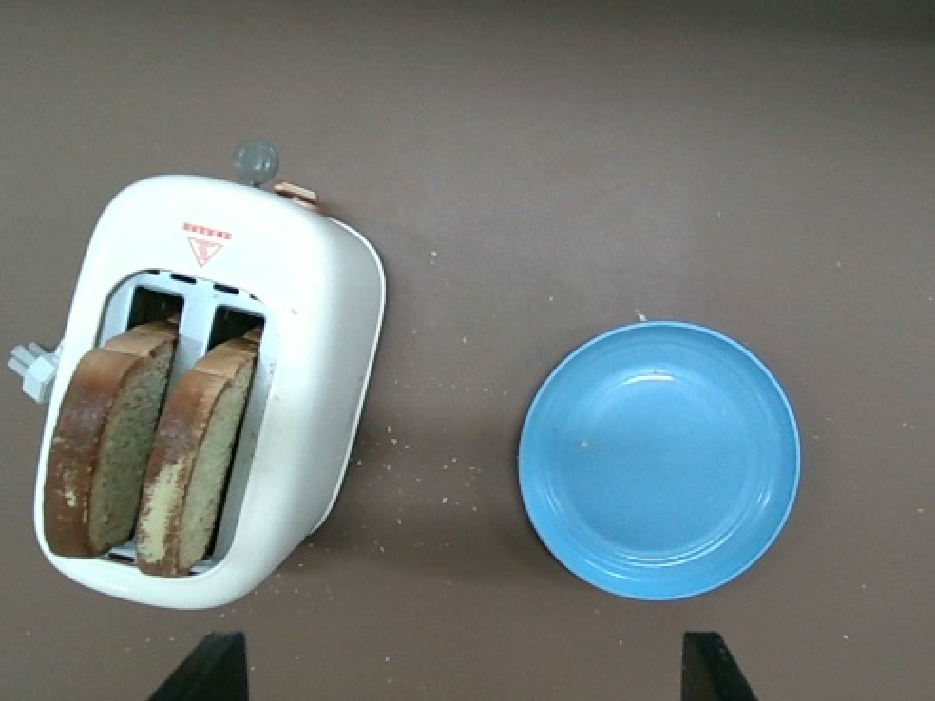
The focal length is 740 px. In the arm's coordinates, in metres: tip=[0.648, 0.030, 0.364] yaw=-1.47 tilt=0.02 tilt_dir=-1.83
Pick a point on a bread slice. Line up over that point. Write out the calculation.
Bread slice: pixel (120, 378)
Spot straight below the gripper: (492, 407)
Error right in the image ≈ -0.155 m
Error up in the image ≈ 0.047 m
Image right, in the arm's axes = (cos(yaw), sin(yaw)) = (cos(-1.47), sin(-1.47)) = (0.101, -0.995)
Image up, in the arm's axes = (-sin(yaw), cos(yaw)) = (0.995, 0.101)
Move = error right * image right + error up * image up = -0.155 * (0.101, -0.995) + 0.047 * (0.995, 0.101) = (0.031, 0.159) m
Target = tip + move = (0.648, 0.030) + (0.031, 0.159) = (0.679, 0.189) m
Distance to move = sqrt(0.031^2 + 0.159^2) = 0.162 m
Lined up to begin with (within 0.02 m)? 0.162 >= 0.02, so no
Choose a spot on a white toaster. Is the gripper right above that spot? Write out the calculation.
White toaster: pixel (227, 257)
Spot straight below the gripper: (492, 407)
Error right in the image ≈ -0.125 m
Error up in the image ≈ 0.101 m
Image right, in the arm's axes = (cos(yaw), sin(yaw)) = (cos(-1.47), sin(-1.47)) = (0.101, -0.995)
Image up, in the arm's axes = (-sin(yaw), cos(yaw)) = (0.995, 0.101)
Move = error right * image right + error up * image up = -0.125 * (0.101, -0.995) + 0.101 * (0.995, 0.101) = (0.088, 0.135) m
Target = tip + move = (0.648, 0.030) + (0.088, 0.135) = (0.736, 0.165) m
Distance to move = sqrt(0.088^2 + 0.135^2) = 0.161 m
Lined up (within 0.02 m)? 0.161 >= 0.02, so no
